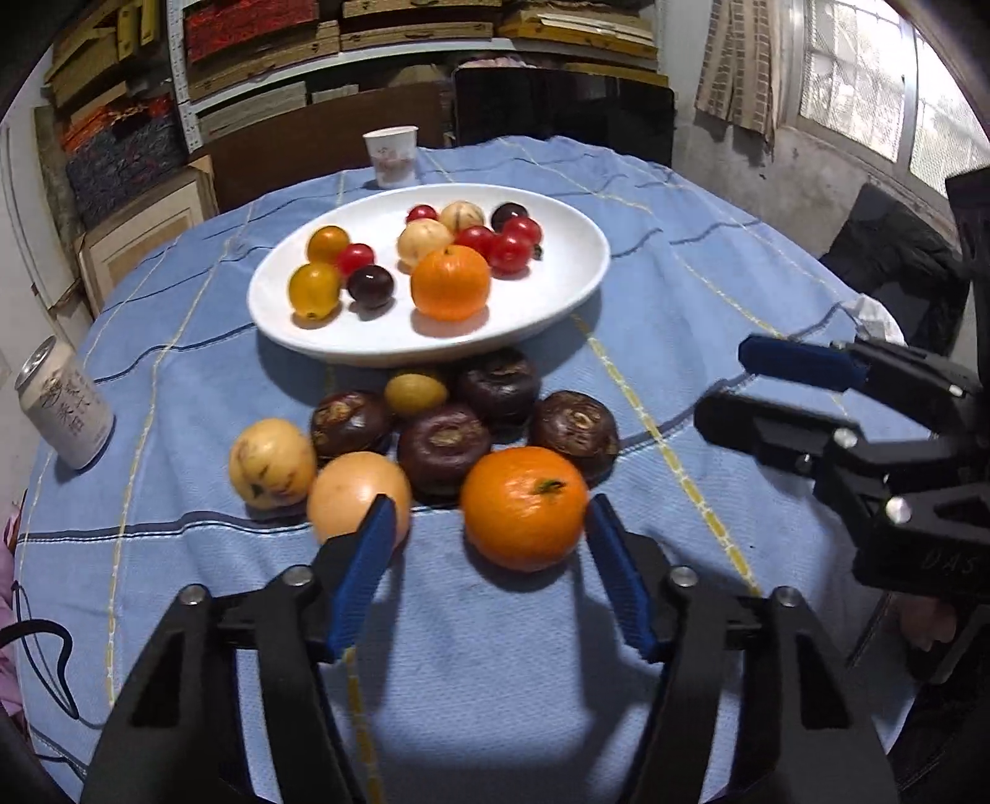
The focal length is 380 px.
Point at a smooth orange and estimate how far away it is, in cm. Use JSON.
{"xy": [524, 498], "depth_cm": 11.8}
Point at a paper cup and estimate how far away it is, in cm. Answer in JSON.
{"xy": [390, 146], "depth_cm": 40.0}
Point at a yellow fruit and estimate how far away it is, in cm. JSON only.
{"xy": [273, 462], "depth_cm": 13.4}
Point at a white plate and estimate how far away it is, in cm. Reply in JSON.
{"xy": [372, 224], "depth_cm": 31.3}
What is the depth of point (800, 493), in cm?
14.5
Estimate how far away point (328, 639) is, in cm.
5.7
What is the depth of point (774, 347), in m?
0.125
